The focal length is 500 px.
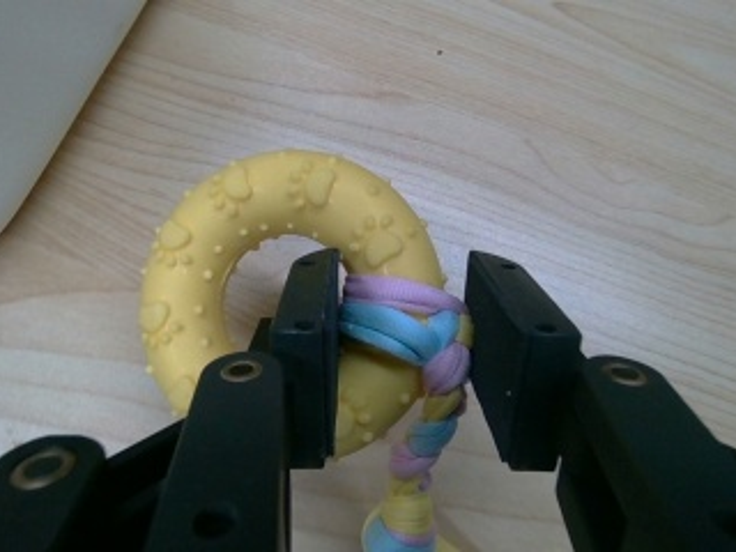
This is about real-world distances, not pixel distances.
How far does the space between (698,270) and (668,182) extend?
3.2cm

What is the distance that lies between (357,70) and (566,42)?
0.081 metres

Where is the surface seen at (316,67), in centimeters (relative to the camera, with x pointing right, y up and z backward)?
(-1.9, 7.5, -17.8)

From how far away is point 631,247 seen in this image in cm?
16.9

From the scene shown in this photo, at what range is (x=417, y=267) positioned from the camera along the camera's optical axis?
0.097 metres

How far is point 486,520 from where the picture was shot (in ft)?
0.473

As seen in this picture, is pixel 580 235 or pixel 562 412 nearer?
pixel 562 412

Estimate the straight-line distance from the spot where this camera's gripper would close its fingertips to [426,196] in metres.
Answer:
0.066

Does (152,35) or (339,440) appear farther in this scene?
(152,35)

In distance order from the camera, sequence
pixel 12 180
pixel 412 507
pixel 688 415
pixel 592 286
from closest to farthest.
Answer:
pixel 688 415 → pixel 412 507 → pixel 12 180 → pixel 592 286

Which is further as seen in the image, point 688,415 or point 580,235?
point 580,235

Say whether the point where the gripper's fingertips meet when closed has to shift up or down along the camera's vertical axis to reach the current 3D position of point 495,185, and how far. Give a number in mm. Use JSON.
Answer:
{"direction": "up", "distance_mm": 38}

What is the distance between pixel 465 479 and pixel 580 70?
15.1 cm

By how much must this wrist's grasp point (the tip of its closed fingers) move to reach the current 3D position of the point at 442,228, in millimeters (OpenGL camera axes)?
(17, 22, -54)

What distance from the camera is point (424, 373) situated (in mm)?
93

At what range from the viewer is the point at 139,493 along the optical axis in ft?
0.207

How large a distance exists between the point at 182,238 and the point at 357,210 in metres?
0.035

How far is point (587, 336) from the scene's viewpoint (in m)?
0.160

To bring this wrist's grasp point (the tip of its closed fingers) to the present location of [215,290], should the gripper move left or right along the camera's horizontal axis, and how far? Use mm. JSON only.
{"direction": "left", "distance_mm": 39}

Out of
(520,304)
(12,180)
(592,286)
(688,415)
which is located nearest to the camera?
(688,415)

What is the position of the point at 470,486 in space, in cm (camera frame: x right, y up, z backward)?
(3.0, -6.2, -14.6)

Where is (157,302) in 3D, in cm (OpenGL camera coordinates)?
(-4.1, -0.5, -9.7)

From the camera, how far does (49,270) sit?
0.504ft

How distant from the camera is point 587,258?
16.7cm

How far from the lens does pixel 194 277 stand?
0.322ft

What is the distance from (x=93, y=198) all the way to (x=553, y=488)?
0.169m

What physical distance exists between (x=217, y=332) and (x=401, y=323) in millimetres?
38
